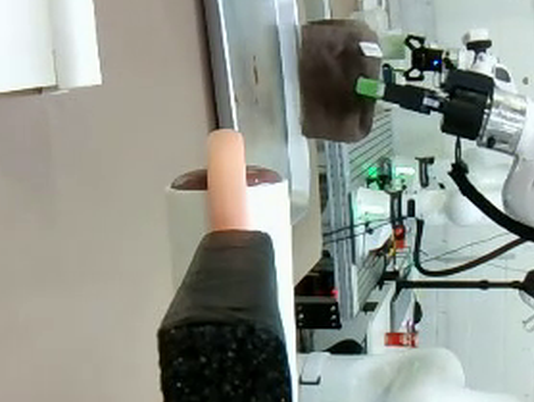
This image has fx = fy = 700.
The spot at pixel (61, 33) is 8 cm above the work surface.
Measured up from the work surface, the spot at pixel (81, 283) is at 0 cm.
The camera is 32 cm above the work surface.
